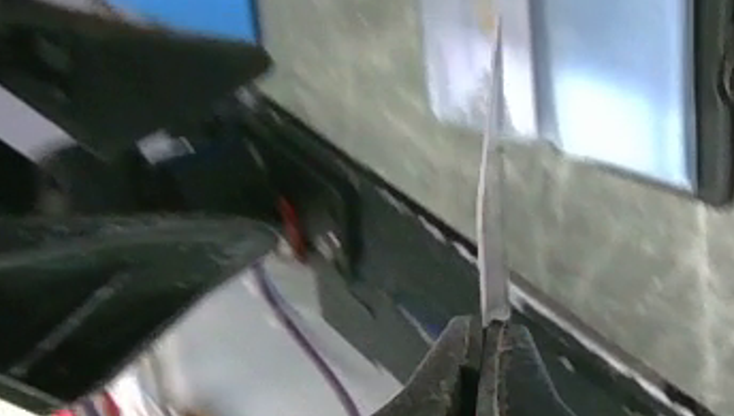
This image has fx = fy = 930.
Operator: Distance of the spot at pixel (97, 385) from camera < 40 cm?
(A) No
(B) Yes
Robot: B
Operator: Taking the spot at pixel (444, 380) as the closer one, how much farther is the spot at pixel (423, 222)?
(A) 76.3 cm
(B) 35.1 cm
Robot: B
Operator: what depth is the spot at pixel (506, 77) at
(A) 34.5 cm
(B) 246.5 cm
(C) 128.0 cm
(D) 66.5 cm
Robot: A
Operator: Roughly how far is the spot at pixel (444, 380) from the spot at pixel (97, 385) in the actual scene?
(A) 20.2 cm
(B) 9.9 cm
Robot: A
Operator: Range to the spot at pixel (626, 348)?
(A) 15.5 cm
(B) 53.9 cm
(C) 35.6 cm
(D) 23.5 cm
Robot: C
